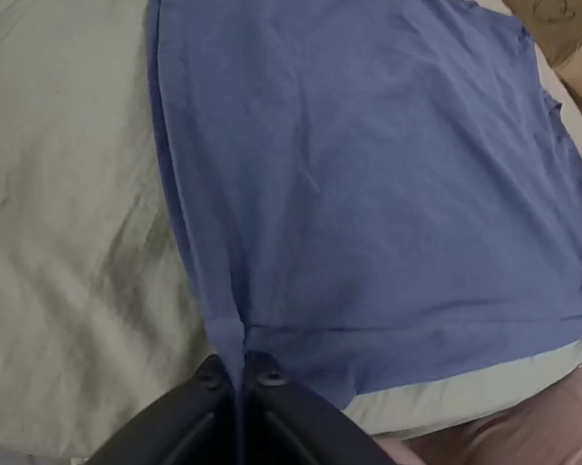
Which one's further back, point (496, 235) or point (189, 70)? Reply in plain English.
That's point (496, 235).
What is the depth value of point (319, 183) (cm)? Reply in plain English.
Roughly 22.3 cm.
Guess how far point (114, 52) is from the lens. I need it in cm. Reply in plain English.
18.9 cm from the camera.
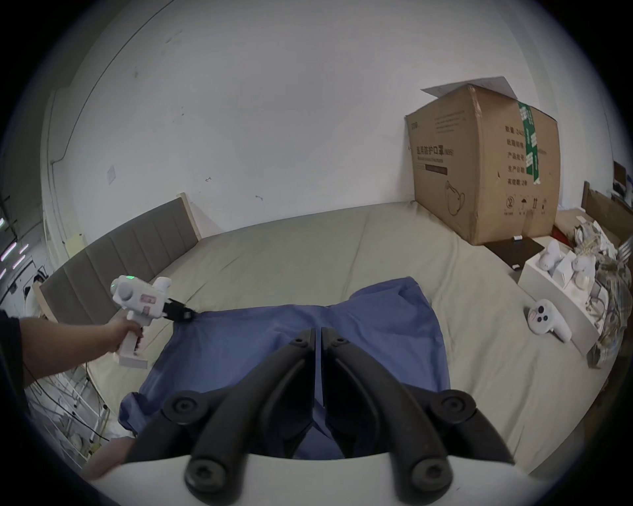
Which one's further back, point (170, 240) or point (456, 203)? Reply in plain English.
That's point (170, 240).
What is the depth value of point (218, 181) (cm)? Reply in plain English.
Roughly 105.5 cm.
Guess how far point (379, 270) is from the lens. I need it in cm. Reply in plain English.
46.0 cm from the camera.
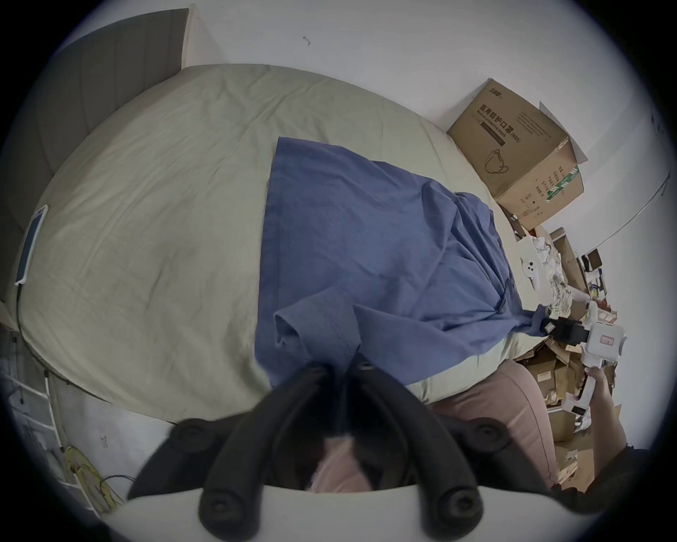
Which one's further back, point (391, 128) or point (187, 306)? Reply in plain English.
That's point (391, 128).
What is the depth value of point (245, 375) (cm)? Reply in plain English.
Roughly 15.3 cm.
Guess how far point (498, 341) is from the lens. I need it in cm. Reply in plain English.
29.5 cm from the camera.
